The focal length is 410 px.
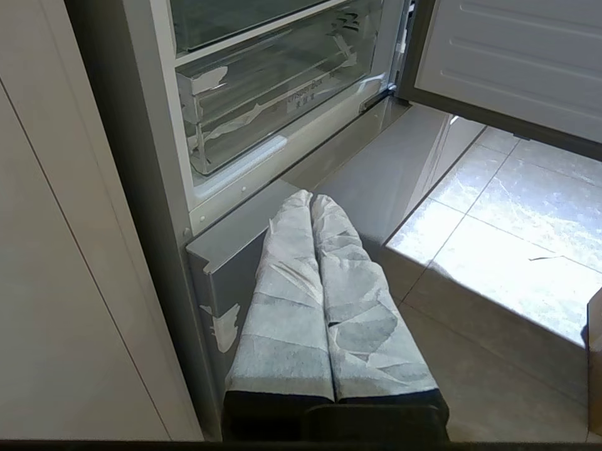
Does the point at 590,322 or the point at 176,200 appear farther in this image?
the point at 590,322

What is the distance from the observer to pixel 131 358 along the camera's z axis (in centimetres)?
61.0

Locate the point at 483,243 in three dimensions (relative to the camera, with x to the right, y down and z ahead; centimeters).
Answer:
(67.0, 6.6, 155.9)

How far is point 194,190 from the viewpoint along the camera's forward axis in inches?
21.08

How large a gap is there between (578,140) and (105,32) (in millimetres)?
673

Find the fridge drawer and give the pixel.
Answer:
[274,104]

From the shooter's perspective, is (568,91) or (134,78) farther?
(568,91)

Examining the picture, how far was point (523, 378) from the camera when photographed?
3.954ft

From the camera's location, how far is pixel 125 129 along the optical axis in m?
0.446

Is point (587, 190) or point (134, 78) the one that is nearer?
point (134, 78)

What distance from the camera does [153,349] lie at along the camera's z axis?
0.652 meters

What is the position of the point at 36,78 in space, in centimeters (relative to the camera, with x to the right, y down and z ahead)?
(-22.1, -12.3, 32.8)

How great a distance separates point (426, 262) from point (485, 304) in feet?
0.750

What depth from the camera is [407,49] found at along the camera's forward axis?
743 mm

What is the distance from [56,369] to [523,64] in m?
0.788

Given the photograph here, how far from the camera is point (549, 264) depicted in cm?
151.7

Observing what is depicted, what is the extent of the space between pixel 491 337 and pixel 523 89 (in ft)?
2.849

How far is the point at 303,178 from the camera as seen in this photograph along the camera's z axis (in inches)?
26.39
